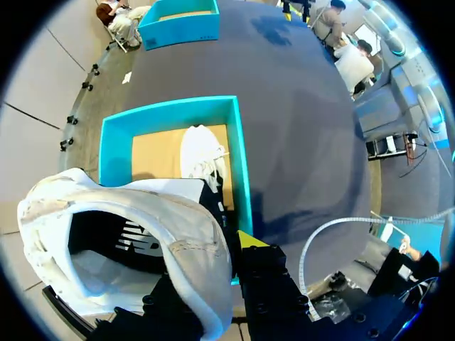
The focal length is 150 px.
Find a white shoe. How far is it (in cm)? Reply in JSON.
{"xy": [202, 154], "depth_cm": 30.7}
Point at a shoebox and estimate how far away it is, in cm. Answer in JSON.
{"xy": [141, 138], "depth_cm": 37.2}
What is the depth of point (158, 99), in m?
0.394
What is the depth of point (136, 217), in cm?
7.0
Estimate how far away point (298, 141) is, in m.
0.424
